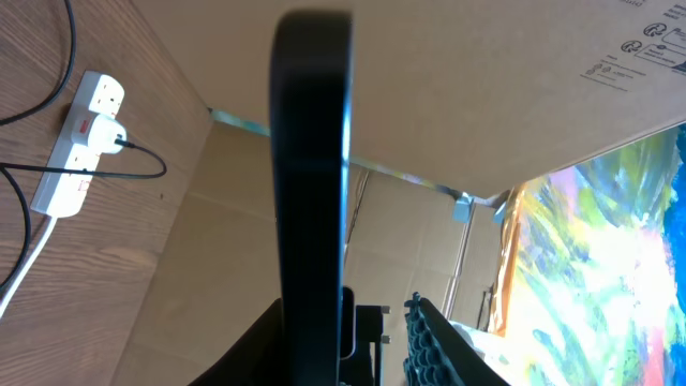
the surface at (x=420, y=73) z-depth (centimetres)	47
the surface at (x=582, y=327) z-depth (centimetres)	91
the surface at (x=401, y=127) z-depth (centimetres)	64
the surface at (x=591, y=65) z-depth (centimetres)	37
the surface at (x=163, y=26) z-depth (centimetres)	56
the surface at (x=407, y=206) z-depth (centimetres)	94
